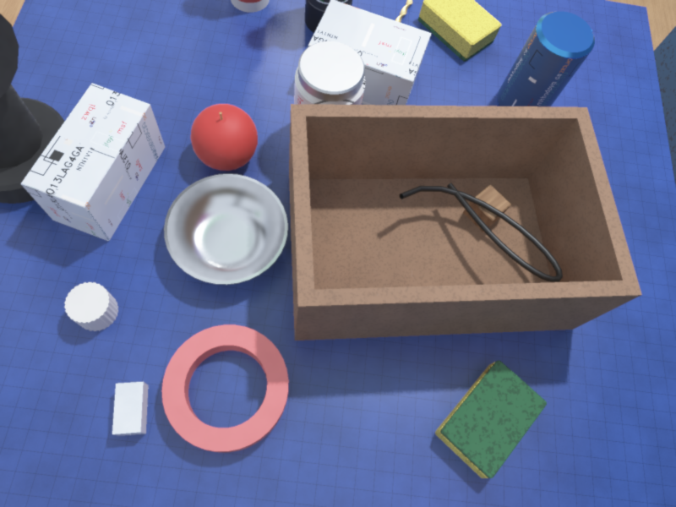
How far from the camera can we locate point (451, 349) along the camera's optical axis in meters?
0.56

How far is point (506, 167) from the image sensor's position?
616 mm

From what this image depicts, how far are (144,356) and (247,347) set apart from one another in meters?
0.10

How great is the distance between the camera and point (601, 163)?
20.34 inches

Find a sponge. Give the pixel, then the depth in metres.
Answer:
[460,25], 0.686 metres

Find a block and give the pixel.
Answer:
(130, 409)

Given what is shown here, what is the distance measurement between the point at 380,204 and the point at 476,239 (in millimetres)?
115

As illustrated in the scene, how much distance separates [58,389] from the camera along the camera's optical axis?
0.50 m

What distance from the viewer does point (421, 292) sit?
0.45 metres

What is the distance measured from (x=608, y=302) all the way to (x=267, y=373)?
31.9cm

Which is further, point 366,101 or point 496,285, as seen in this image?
point 366,101

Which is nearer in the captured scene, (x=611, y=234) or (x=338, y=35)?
(x=611, y=234)

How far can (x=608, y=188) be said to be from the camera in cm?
50.6

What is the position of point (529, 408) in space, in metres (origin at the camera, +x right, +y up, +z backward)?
(0.184, -0.149, -0.514)

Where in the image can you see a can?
[547,61]

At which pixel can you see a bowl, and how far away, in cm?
[226,229], 57.7 cm

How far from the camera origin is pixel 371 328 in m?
0.52

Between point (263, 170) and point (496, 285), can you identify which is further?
point (263, 170)

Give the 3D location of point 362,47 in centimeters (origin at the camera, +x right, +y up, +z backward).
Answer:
(2.8, 23.6, -61.1)

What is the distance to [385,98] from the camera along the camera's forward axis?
639 mm

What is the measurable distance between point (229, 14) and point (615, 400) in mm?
649
